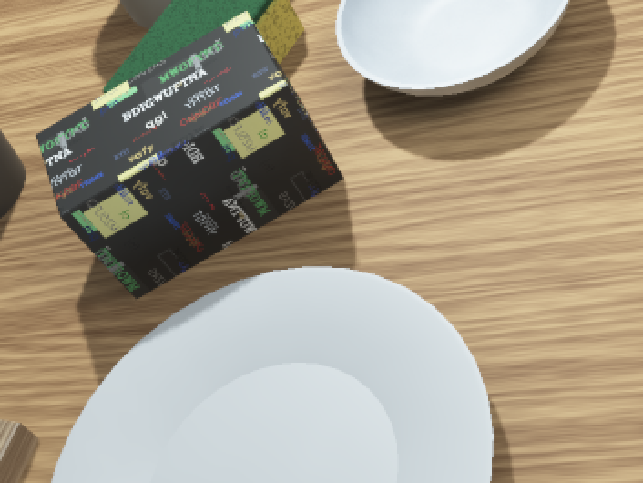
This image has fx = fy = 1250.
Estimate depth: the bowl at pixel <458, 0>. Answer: about 695 mm
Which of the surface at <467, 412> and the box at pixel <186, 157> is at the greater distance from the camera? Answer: the box at pixel <186, 157>
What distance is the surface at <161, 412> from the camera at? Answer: about 602 mm
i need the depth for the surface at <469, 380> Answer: about 535 mm
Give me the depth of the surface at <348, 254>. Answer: about 624 mm
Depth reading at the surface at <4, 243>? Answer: about 731 mm
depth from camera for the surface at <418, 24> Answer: about 696 mm
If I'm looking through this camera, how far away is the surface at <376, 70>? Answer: about 666 mm
